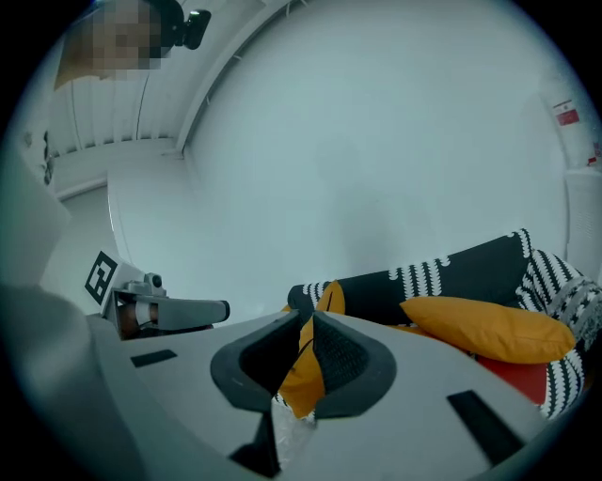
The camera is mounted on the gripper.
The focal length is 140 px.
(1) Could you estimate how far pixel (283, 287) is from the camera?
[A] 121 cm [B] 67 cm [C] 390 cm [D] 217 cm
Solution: [A] 121 cm
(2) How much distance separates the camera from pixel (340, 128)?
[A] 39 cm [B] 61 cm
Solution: [B] 61 cm
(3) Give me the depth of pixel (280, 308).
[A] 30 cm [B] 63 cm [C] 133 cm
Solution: [C] 133 cm
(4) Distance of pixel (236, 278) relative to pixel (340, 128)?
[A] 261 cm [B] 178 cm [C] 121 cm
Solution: [B] 178 cm
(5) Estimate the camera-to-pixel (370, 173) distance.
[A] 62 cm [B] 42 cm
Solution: [A] 62 cm
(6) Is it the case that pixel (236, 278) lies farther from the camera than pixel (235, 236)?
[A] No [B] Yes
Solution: [B] Yes
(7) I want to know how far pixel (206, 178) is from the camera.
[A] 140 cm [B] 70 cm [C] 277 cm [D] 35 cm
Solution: [A] 140 cm
